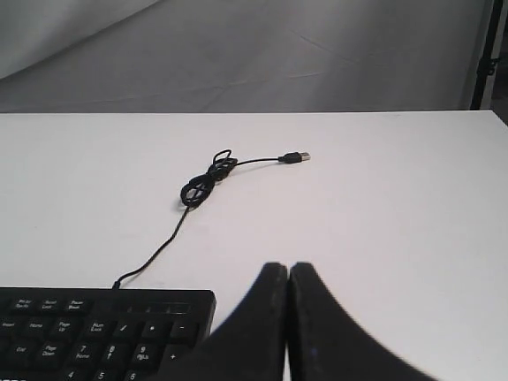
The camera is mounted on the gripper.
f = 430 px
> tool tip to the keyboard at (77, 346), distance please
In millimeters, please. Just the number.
211
